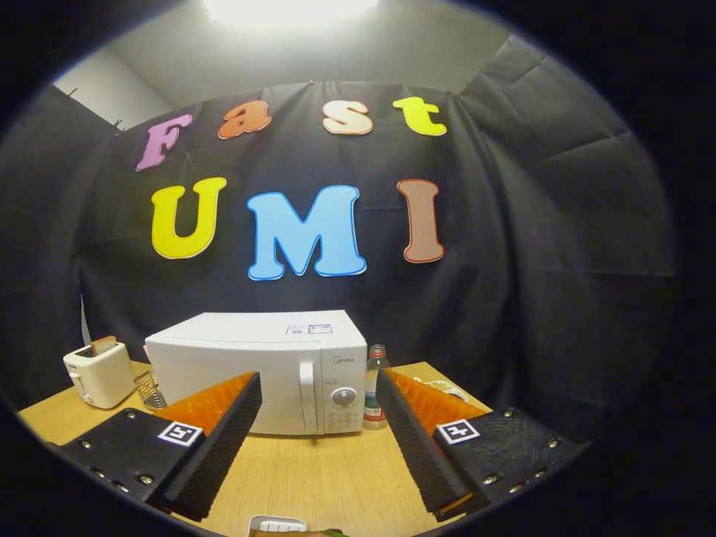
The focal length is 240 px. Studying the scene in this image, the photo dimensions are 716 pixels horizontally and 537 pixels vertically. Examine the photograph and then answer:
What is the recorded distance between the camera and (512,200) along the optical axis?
67.7cm

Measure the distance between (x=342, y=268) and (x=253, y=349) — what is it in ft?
1.336

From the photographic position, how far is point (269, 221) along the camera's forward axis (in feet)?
2.201

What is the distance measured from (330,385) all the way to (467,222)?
0.691 m

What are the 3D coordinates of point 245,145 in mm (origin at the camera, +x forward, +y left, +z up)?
(699, 380, 511)

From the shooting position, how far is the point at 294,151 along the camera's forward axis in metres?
0.710

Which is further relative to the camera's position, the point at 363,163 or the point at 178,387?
the point at 363,163

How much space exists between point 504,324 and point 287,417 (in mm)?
705

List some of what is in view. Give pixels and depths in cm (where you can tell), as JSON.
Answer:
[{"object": "round knob", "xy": [344, 396], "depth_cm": 33.4}, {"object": "bottle", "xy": [375, 388]}, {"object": "small wire basket", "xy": [150, 390]}, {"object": "white microwave", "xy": [273, 360], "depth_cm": 32.2}, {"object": "black cloth wall", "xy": [547, 224]}, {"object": "white container", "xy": [277, 525]}]

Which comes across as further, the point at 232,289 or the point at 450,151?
the point at 450,151

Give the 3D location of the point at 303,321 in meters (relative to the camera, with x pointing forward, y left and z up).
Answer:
(0.475, 0.109, -0.124)

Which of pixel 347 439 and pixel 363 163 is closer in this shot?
pixel 347 439

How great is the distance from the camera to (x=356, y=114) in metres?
0.761

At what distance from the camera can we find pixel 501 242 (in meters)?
0.706

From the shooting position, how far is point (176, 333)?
35.2 centimetres

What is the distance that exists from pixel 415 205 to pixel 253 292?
0.580m

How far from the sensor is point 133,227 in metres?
0.595

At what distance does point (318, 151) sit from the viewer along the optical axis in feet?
2.362
